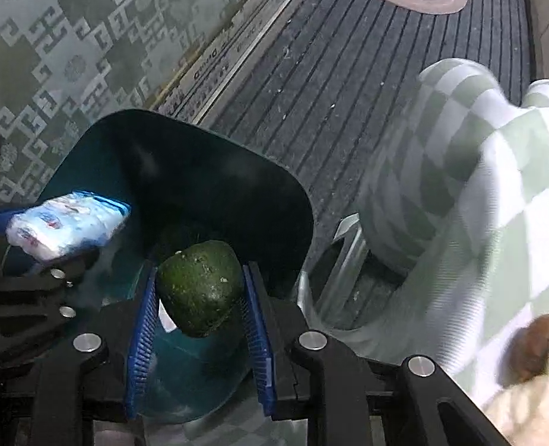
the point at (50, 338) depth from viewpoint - 14cm
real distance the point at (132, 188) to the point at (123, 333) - 35cm
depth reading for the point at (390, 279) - 56cm
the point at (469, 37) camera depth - 70cm
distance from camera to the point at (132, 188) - 40cm
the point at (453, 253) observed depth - 11cm
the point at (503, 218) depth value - 10cm
